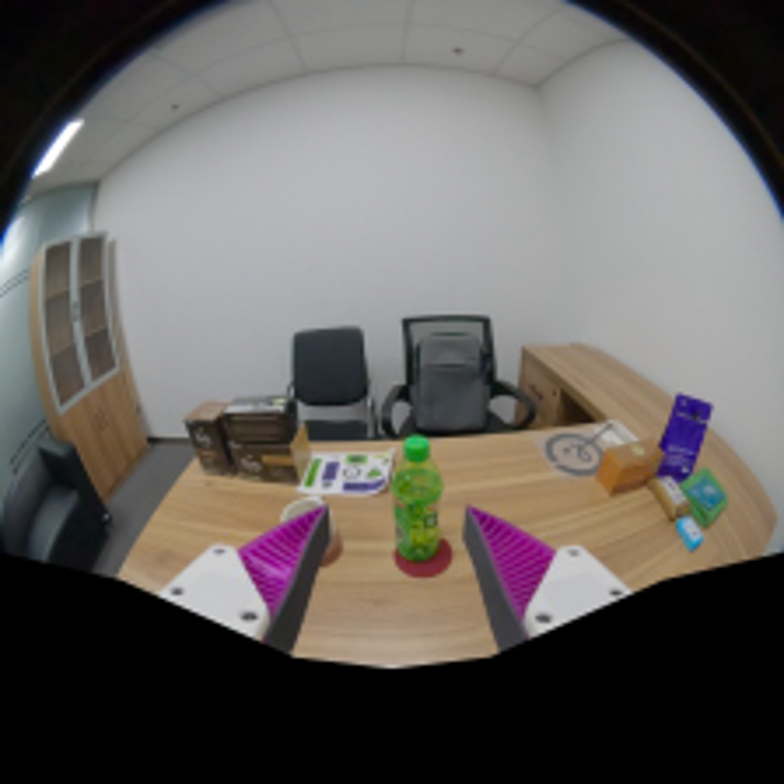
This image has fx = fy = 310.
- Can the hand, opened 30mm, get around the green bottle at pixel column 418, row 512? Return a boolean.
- false
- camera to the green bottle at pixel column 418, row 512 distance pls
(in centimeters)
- Looks like 36.0cm.
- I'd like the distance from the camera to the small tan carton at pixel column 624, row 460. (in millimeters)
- About 443mm from the camera.
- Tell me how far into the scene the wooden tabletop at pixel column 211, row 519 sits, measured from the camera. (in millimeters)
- 471mm or so.
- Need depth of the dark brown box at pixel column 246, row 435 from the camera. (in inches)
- About 21.3in.
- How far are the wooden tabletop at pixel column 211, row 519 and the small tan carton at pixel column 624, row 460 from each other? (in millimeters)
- ~796mm
